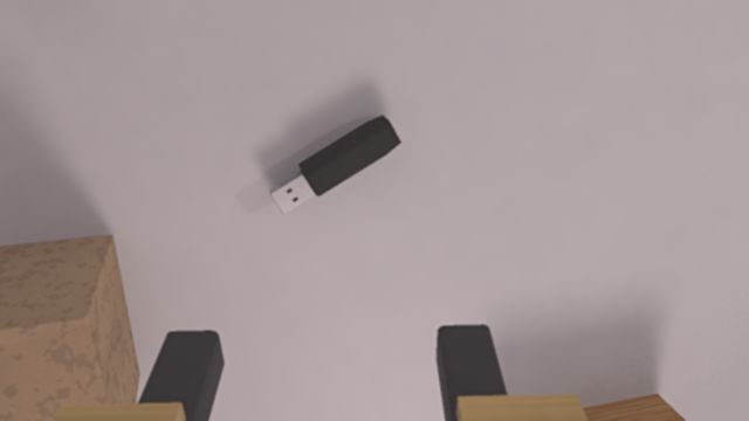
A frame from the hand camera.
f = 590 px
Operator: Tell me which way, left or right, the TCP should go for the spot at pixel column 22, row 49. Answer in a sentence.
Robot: Pretty sure it's left.
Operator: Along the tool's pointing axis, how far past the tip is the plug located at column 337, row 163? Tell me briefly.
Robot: 2.6 inches along the approach axis.
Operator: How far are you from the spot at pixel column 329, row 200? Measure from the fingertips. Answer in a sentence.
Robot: Distance is 2.9 inches.
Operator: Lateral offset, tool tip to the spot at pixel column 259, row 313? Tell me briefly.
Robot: Should be 1.2 inches left.
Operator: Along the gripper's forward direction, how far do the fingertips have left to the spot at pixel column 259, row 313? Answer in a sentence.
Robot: It's 2.4 inches.
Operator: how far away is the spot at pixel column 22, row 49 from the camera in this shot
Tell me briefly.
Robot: Approximately 6.3 inches.
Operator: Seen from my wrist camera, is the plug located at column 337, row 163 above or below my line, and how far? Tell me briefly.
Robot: Approximately 0.5 inches up.
